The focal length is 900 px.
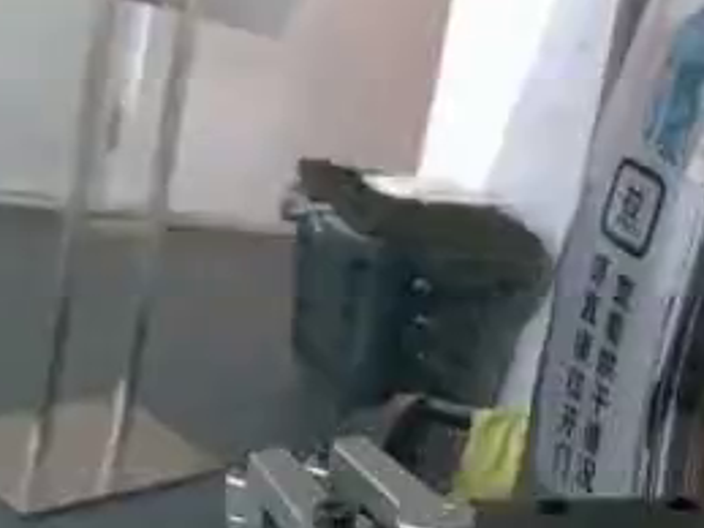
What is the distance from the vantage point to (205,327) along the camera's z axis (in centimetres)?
216.4

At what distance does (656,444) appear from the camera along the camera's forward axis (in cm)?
19.0

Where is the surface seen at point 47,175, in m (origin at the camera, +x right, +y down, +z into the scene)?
(-0.981, -0.301, 3.277)

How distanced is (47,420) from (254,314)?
3.288 ft

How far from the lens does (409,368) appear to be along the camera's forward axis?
5.125 ft

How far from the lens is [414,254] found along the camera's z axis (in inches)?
58.19

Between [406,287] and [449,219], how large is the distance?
139 millimetres

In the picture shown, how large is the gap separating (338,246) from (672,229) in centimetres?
137.0

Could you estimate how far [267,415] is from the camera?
169.9 centimetres

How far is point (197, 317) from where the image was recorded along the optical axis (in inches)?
87.84

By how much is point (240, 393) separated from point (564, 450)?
1.609 meters

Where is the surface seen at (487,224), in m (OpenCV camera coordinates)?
(0.237, -0.068, 1.560)

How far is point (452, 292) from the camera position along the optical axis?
153.8cm

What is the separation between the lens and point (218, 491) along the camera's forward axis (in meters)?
1.385

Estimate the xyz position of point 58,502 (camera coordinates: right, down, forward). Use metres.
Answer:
(-0.358, 0.297, 1.269)

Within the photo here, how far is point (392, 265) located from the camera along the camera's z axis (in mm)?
1480
